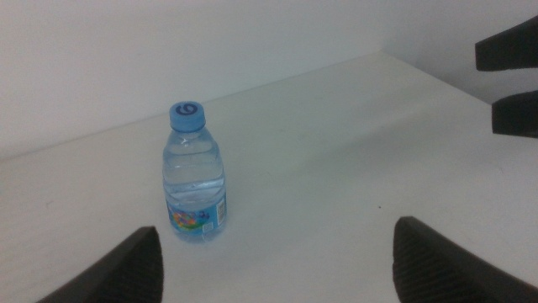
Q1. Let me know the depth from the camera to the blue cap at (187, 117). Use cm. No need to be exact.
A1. I'd say 35 centimeters.

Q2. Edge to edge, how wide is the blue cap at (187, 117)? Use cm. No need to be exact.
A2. Looks like 3 centimeters.

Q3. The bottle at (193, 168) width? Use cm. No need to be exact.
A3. Probably around 6 centimeters.

